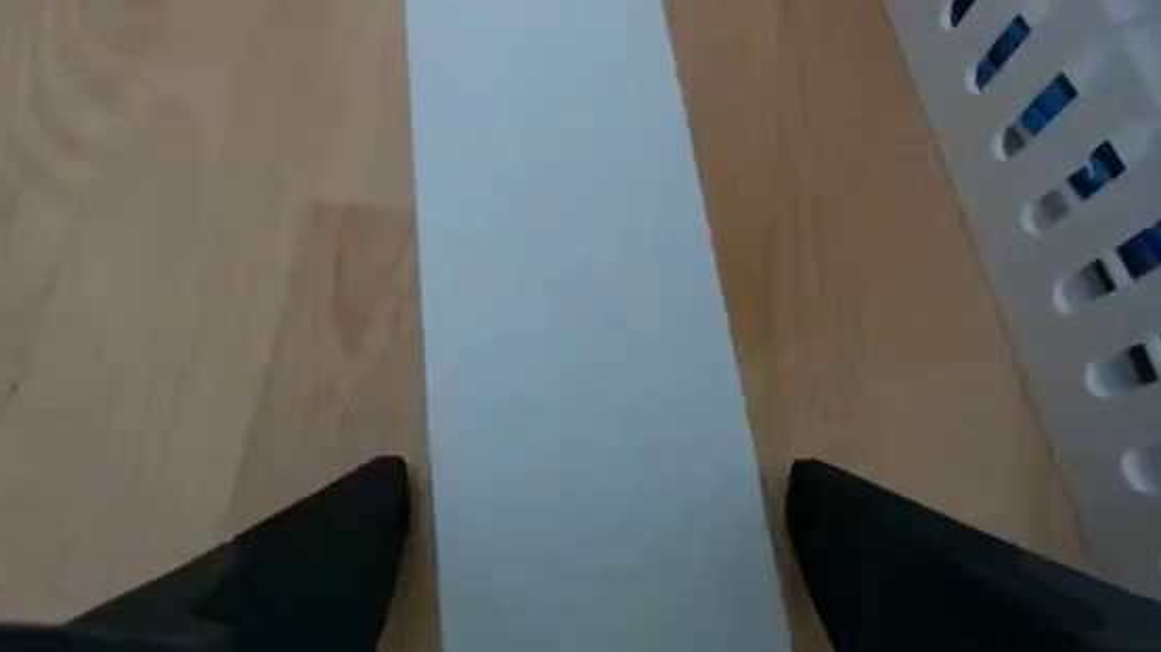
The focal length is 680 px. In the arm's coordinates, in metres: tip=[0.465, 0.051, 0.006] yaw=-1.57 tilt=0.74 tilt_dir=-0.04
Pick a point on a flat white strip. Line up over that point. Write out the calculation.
Flat white strip: at (579, 351)
Where the gripper would land: (599, 489)
Error right in the image ≈ -0.003 m
Error up in the image ≈ 0.024 m
Image right, in the arm's axes = (cos(yaw), sin(yaw)) = (cos(-1.57), sin(-1.57)) = (0.001, -1.000)
Image up, in the arm's axes = (-sin(yaw), cos(yaw)) = (1.000, 0.001)
Move = error right · image right + error up · image up = -0.003 · (0.001, -1.000) + 0.024 · (1.000, 0.001) = (0.024, 0.003) m
Target = tip + move = (0.465, 0.051) + (0.024, 0.003) = (0.489, 0.054) m
Distance to move = √(0.024² + 0.003²) = 0.024 m
Lined up before the move (within 0.02 m)? 0.024 ≥ 0.02, so no
